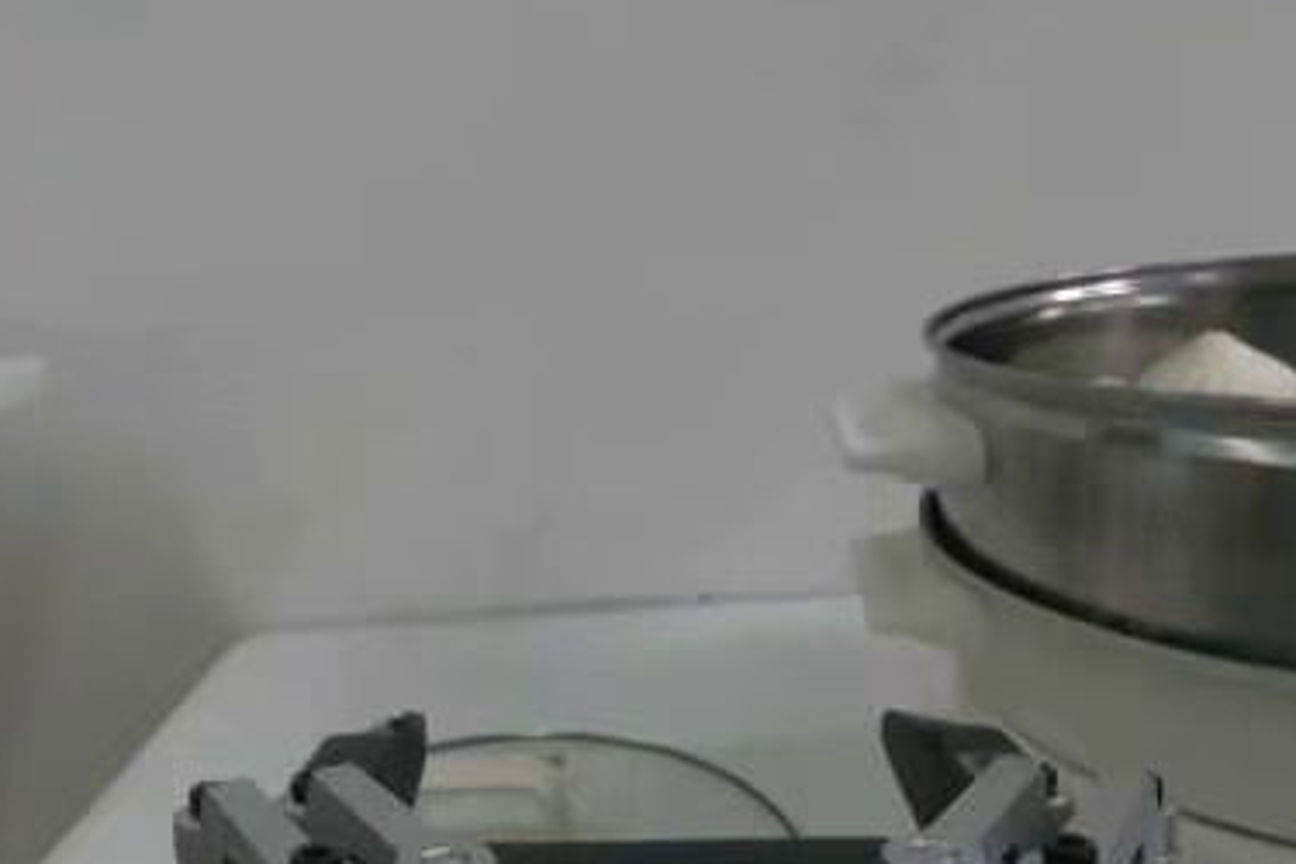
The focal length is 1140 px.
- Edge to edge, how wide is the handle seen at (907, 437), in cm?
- Approx. 4.8 cm.
